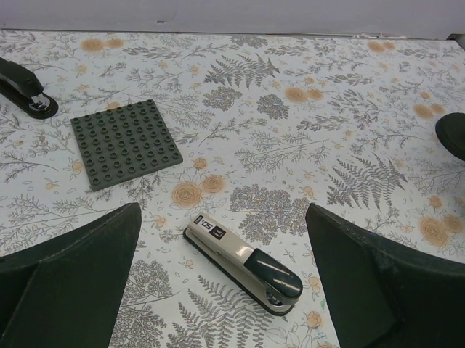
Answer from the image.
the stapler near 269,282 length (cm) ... 14
